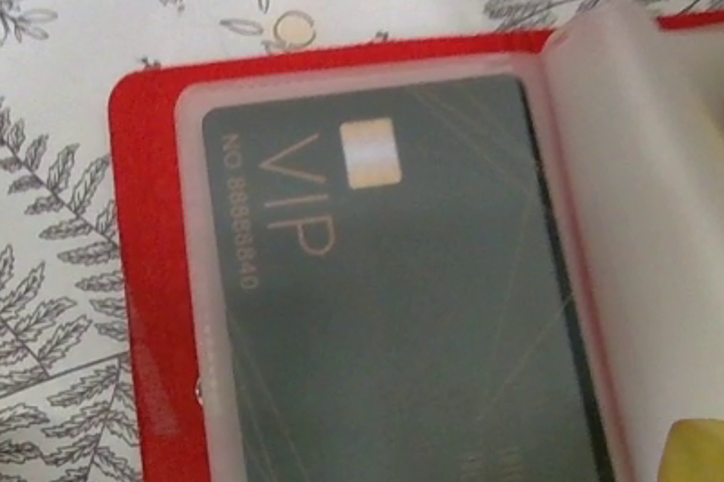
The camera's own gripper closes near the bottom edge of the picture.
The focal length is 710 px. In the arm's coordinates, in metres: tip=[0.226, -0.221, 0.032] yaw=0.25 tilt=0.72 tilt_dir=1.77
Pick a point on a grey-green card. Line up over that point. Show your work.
Grey-green card: at (430, 475)
Where the gripper would land: (304, 455)
Gap right in the image ≈ 0.019 m
Gap up in the image ≈ -0.004 m
Image right, in the arm's axes = (cos(yaw), sin(yaw)) = (cos(0.25), sin(0.25)) = (0.969, 0.247)
Image up, in the arm's axes = (-sin(yaw), cos(yaw)) = (-0.247, 0.969)
Move = gap right · image right + gap up · image up = 0.019 · (0.969, 0.247) + (-0.004) · (-0.247, 0.969) = (0.019, 0.001) m
Target = tip + move = (0.226, -0.221) + (0.019, 0.001) = (0.245, -0.220) m
Length of the move = √(0.019² + 0.001²) = 0.019 m
Lined up to begin with (within 0.02 m)? 0.019 < 0.02, so yes
